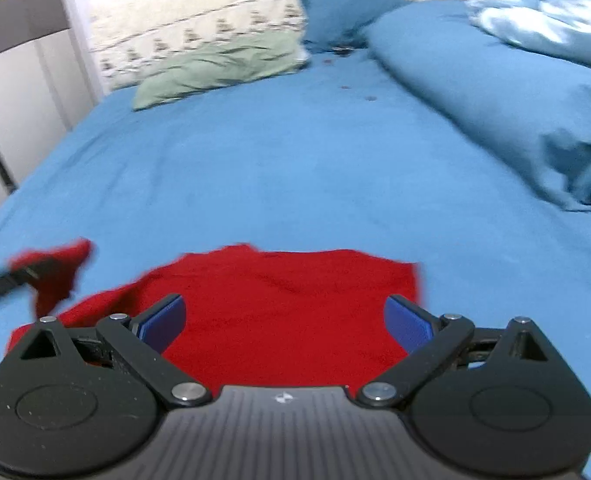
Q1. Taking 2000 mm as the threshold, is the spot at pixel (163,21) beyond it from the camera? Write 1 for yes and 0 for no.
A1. 0

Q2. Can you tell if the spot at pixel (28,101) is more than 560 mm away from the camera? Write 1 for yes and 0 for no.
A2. 1

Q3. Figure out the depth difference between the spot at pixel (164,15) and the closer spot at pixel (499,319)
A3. Approximately 818 mm

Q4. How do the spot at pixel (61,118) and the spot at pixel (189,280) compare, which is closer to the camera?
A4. The spot at pixel (189,280)

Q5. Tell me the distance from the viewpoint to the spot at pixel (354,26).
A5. Approximately 1089 mm

